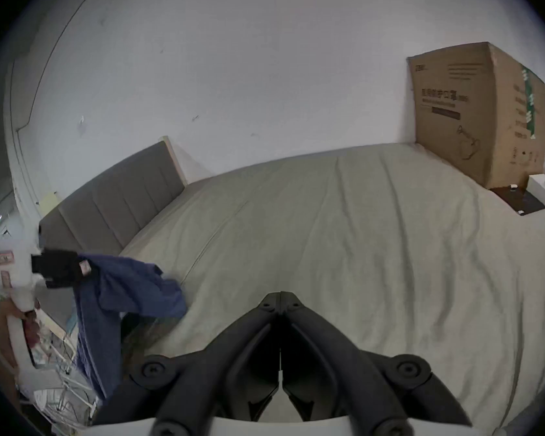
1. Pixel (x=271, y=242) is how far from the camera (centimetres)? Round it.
44cm
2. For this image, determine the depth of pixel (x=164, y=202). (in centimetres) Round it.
98cm
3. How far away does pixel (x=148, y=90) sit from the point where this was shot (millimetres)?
855mm
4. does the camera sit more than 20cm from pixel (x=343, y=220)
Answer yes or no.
yes
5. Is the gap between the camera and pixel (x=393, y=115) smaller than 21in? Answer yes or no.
no
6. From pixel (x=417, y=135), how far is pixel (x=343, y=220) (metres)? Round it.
0.86m
